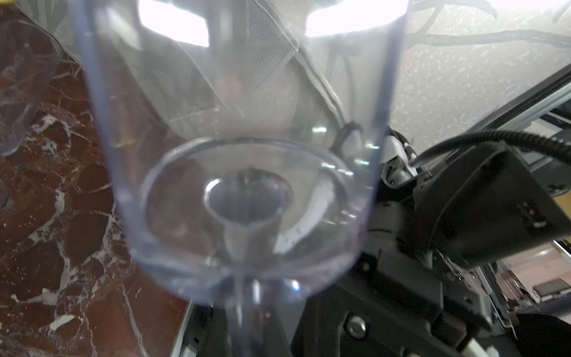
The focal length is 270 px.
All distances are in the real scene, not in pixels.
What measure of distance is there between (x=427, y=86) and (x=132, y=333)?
70.8 centimetres

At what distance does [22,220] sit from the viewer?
0.330m

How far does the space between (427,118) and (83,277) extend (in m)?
0.733

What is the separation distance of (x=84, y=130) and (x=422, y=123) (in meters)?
0.734

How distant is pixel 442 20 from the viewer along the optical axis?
1.873 ft

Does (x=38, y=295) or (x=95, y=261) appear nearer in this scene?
(x=38, y=295)

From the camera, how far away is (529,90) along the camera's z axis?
2.077 ft

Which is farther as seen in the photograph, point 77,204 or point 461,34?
point 461,34

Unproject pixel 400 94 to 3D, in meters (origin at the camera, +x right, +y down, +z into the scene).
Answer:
(0.255, -0.181, 0.647)

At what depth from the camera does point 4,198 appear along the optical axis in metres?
0.324

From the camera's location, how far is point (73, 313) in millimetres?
333

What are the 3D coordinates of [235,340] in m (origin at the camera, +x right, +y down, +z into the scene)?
(-0.014, 0.041, 0.077)

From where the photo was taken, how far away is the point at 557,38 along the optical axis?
1.926 feet

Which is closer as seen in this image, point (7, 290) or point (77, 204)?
point (7, 290)

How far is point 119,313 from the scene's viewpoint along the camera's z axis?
0.377 m

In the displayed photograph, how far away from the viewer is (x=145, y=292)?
1.385 ft

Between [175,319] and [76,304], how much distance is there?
0.152 m
